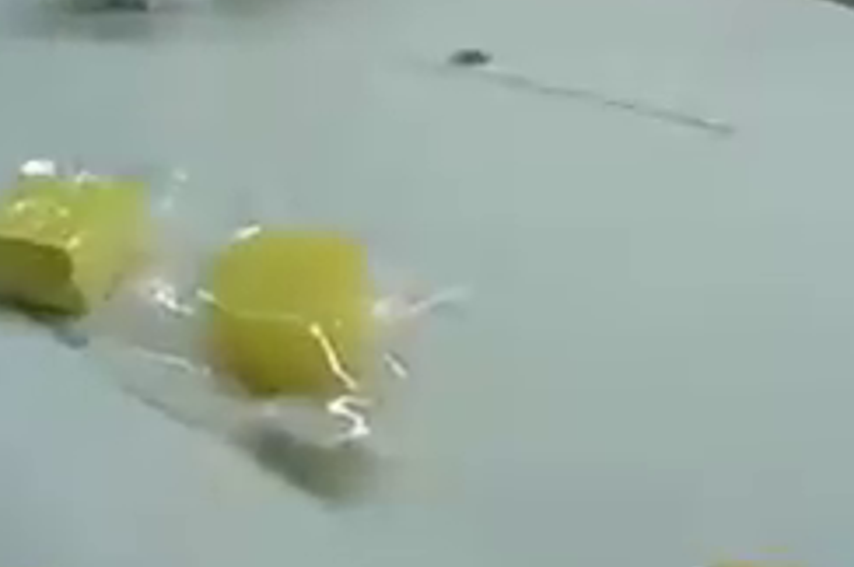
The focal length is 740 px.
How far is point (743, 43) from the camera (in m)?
0.70
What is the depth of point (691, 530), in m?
0.25
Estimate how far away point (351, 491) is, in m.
0.27
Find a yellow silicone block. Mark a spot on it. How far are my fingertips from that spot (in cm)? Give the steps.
Where the fingertips would meet: pixel (435, 561), depth ~ 12.8 cm
Yellow silicone block: pixel (292, 306), depth ~ 30.7 cm
Ahead = object depth - fingertip depth = 30.7 - 12.8 = 17.9 cm
Right of the fingertips ~ -4.5 cm
Down from the fingertips ~ -3.6 cm
Distance = sqrt(ahead**2 + right**2 + down**2) = sqrt(17.9**2 + (-4.5)**2 + (-3.6)**2) = 18.8 cm
